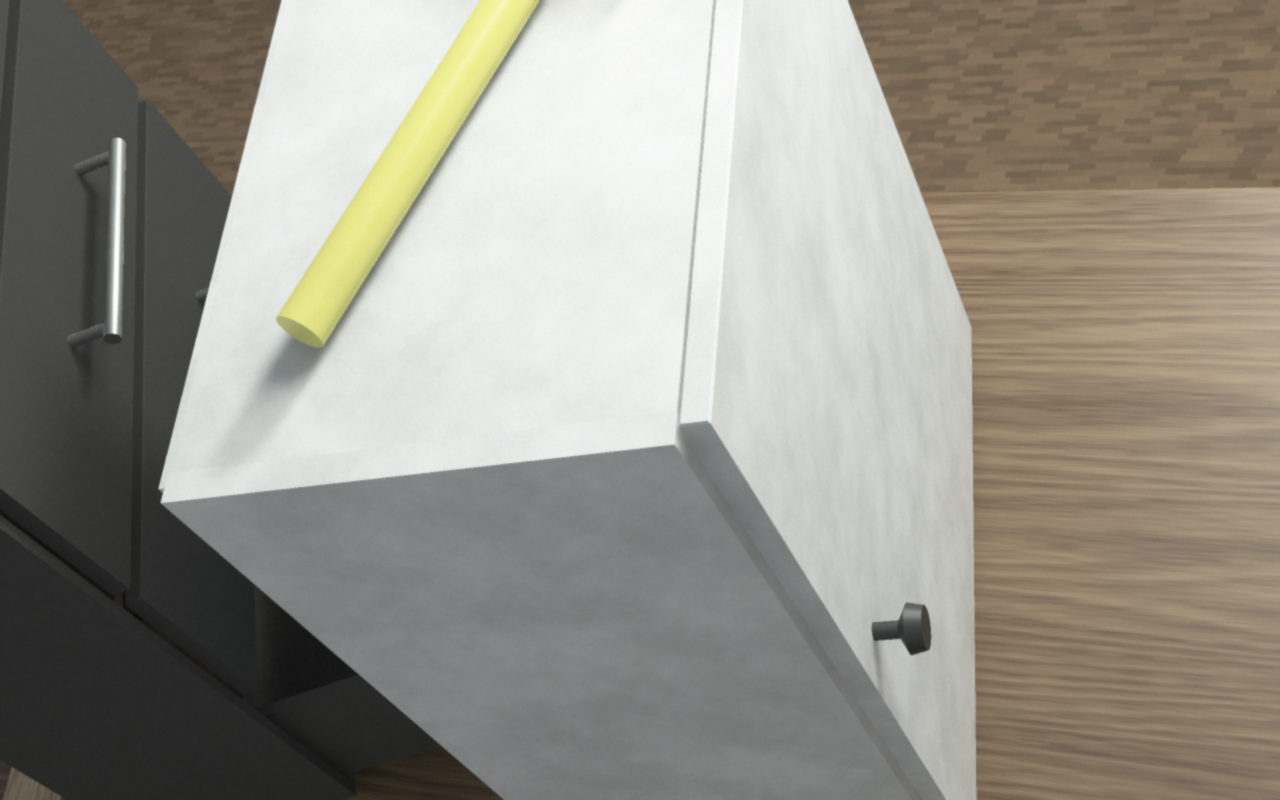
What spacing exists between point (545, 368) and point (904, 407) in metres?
0.375

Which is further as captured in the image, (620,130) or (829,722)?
(829,722)

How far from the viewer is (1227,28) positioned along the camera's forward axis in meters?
2.627

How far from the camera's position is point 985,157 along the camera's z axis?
2.658 meters

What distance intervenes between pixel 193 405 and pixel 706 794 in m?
0.413

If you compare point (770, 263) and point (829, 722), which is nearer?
point (770, 263)

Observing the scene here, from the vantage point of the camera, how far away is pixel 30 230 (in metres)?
1.148

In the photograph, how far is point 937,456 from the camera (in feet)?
3.936

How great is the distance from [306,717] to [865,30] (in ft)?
6.120

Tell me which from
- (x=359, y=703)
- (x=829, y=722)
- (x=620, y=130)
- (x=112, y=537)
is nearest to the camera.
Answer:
(x=620, y=130)

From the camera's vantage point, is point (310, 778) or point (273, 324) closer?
point (273, 324)

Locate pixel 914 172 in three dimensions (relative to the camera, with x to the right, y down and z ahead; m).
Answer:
(0.397, -0.329, 2.689)

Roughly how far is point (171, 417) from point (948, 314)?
53.6 cm

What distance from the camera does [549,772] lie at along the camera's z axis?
109.4 cm

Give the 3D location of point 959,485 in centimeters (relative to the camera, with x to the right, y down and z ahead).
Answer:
(21.7, 5.8, 126.0)

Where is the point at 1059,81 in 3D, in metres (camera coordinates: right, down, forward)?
(0.605, -0.460, 2.683)

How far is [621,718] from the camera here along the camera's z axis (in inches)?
39.90

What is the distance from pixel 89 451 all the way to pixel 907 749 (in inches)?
20.39

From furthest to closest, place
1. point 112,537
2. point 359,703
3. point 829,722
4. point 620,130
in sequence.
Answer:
1. point 359,703
2. point 112,537
3. point 829,722
4. point 620,130

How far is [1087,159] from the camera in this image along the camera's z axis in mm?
2593

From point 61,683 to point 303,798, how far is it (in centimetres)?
24.2

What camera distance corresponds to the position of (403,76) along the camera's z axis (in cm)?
93.7

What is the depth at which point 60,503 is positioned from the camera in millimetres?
1075
